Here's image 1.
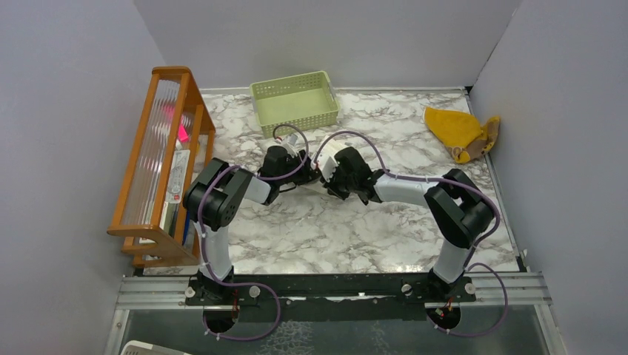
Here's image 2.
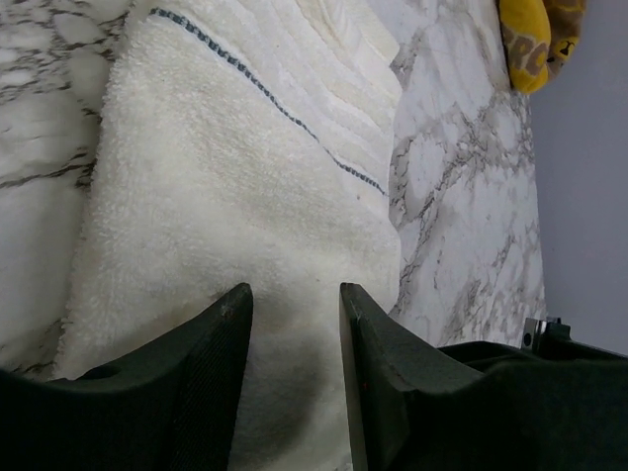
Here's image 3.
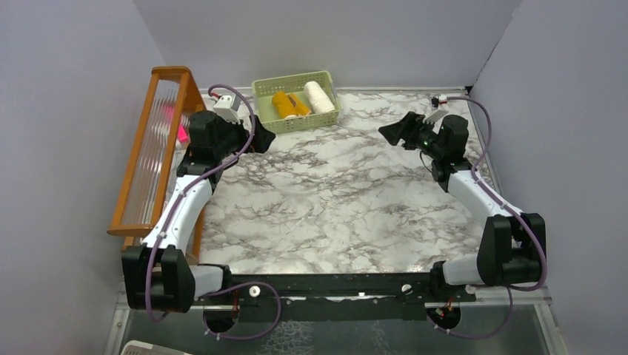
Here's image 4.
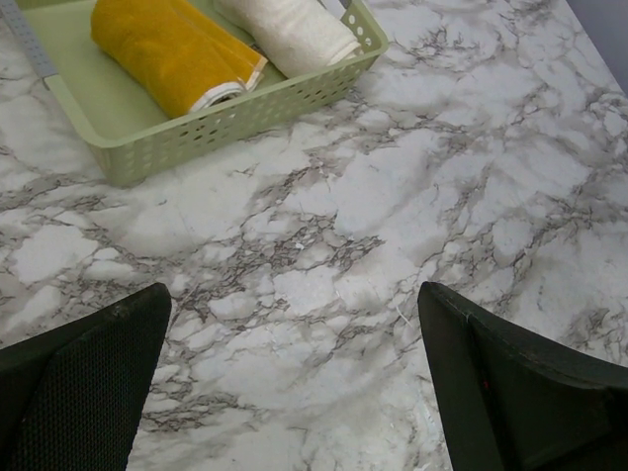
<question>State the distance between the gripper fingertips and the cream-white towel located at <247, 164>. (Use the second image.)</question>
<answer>Approximately 47 millimetres</answer>
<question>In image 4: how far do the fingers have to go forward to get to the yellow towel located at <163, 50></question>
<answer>Approximately 262 millimetres</answer>
